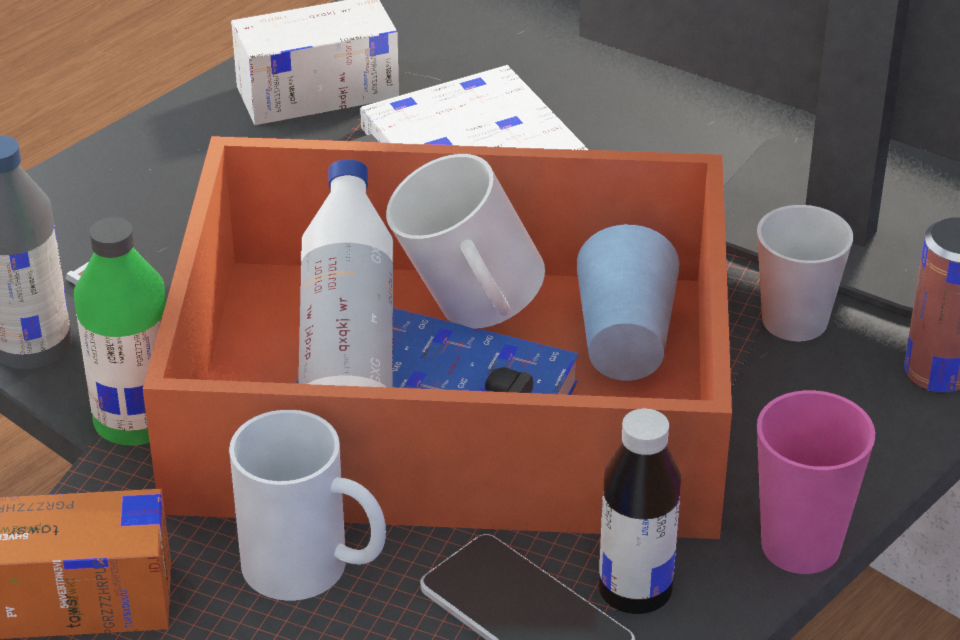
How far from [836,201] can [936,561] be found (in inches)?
30.21

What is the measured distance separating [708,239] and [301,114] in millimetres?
475

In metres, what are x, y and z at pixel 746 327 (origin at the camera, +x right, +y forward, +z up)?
(0.210, 1.741, -0.006)

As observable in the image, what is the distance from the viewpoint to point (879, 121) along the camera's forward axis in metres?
1.726

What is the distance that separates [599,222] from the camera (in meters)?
1.750

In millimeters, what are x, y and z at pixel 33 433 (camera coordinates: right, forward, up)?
(-340, 1682, -86)

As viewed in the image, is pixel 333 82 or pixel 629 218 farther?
pixel 333 82

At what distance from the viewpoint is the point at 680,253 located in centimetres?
176.5

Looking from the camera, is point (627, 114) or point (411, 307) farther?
point (627, 114)

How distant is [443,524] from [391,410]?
0.369 ft

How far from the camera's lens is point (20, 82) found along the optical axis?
3.282 metres

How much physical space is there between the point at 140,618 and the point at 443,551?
217 millimetres

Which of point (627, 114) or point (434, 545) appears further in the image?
point (627, 114)

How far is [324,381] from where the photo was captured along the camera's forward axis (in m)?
1.556

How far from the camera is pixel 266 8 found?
3441 mm

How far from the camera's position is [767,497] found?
1.506 metres

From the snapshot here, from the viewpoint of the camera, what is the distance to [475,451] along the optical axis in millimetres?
1522

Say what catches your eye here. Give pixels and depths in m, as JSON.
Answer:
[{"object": "plug", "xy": [509, 381], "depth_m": 1.615}, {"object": "mug", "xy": [471, 253], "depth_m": 1.613}]
